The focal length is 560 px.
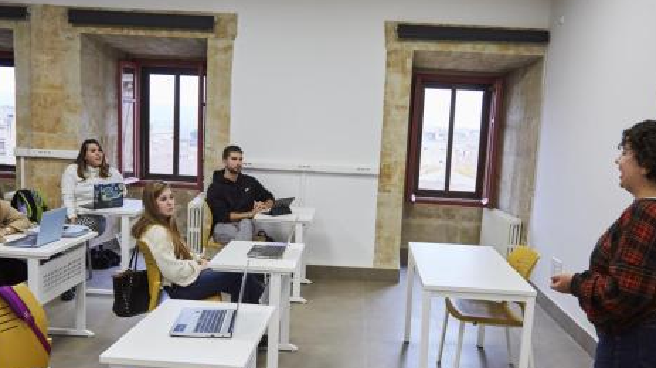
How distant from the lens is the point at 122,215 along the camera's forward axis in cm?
483

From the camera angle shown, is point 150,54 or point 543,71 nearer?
point 543,71

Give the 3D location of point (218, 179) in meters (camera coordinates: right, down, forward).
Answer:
(-1.03, -0.04, 5.26)

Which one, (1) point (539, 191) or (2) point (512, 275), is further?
(1) point (539, 191)

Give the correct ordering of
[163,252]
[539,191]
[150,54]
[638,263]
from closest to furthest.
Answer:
[638,263]
[163,252]
[539,191]
[150,54]

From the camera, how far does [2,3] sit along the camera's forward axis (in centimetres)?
588

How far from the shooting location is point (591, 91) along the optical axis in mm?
4492

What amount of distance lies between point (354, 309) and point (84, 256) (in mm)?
2277

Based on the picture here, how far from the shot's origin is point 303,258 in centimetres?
583

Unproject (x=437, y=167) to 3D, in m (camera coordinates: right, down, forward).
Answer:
(1.39, -0.21, 7.15)

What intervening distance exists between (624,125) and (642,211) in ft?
7.65

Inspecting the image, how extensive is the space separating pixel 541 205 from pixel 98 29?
4.86 metres

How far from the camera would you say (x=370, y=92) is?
5849mm

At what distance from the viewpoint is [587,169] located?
14.5 feet

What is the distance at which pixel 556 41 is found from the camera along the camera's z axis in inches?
214

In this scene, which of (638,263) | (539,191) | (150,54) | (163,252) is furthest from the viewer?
(150,54)

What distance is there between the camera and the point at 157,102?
7.42 metres

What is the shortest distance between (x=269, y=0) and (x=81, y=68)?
214 cm

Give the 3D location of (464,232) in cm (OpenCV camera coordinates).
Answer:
(172, 62, 707)

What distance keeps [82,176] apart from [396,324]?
10.4ft

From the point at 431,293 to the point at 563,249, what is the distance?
228cm

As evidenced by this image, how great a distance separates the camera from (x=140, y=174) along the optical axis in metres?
7.48

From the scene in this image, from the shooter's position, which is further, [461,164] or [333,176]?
[461,164]
